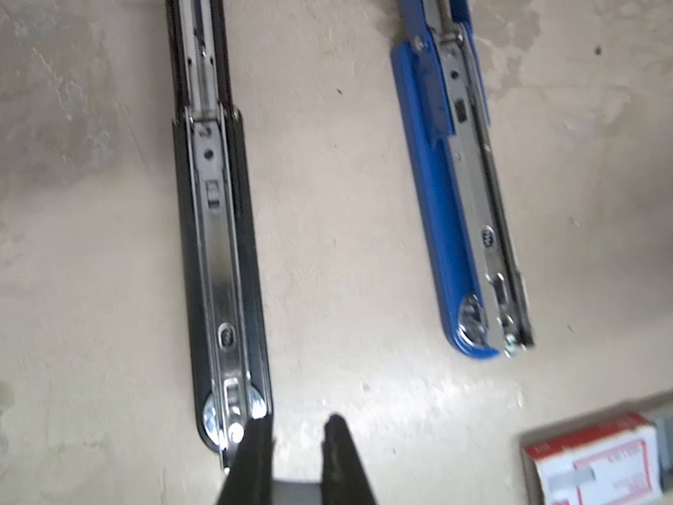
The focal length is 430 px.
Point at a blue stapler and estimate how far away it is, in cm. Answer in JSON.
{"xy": [456, 170], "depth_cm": 19.7}
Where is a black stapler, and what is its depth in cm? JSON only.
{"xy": [219, 223], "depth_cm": 18.2}
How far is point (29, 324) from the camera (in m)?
0.198
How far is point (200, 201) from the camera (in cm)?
17.8
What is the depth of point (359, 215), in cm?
21.6
